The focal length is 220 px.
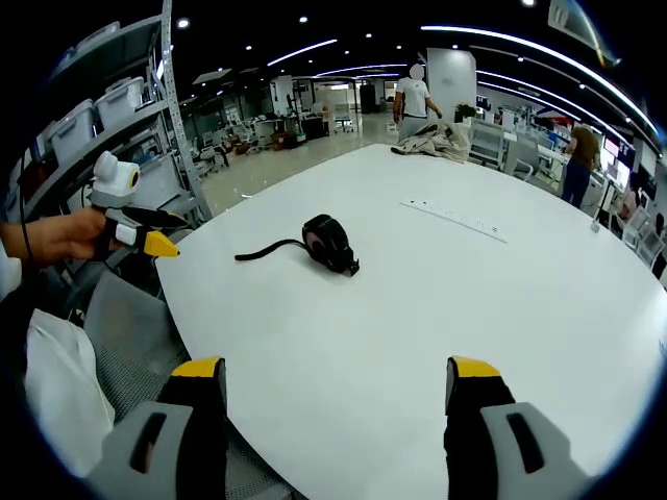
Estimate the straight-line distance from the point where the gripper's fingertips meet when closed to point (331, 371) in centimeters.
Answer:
15.5

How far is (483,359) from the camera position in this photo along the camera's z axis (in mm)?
232

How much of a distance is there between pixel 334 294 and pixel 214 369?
0.273 meters

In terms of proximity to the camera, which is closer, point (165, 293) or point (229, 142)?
point (165, 293)

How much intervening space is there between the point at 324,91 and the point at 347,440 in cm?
653.4

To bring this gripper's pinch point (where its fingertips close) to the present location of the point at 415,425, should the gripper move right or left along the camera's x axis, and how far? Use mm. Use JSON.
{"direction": "right", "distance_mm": 86}

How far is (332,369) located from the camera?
258 millimetres

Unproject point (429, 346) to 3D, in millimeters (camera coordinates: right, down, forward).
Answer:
(126, 121, 265)

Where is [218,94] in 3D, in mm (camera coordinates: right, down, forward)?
(-3281, -4501, 4166)

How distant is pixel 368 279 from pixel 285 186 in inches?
20.01

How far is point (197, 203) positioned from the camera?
3.036ft

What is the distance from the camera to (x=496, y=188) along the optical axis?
2.059 ft

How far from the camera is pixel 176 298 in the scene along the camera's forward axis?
37.0cm

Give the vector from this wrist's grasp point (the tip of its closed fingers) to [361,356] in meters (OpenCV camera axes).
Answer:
(0.027, 0.068, 0.142)

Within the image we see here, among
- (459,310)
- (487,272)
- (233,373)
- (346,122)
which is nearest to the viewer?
(233,373)

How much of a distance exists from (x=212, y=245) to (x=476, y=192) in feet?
2.650

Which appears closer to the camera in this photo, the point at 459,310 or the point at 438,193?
the point at 459,310

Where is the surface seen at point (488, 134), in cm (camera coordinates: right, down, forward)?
(199.6, -162.3, 207.6)

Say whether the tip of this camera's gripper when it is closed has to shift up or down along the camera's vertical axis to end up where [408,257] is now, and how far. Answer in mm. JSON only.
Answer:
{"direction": "up", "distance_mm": 61}

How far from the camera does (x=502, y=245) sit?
39.9 centimetres

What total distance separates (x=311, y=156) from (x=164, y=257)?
3.589 m

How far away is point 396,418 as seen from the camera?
19.9 centimetres

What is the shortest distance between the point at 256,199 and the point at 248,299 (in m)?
0.425

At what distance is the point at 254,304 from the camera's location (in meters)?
0.348

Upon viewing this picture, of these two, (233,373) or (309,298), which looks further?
(309,298)

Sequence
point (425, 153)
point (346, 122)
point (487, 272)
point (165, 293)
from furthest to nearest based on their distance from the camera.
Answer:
point (346, 122)
point (425, 153)
point (165, 293)
point (487, 272)

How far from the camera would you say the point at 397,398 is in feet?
0.717
